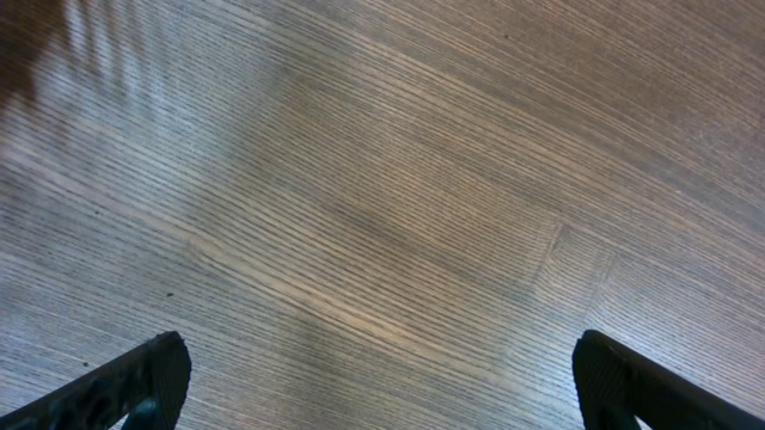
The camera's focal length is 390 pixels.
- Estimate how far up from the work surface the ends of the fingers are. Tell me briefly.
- The fingertips are 9.5 cm off the work surface.
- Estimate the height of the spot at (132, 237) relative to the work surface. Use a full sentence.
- Measured up from the work surface, the spot at (132, 237) is at 0.0 cm.
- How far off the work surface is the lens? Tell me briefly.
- The lens's height over the work surface is 19.0 cm.
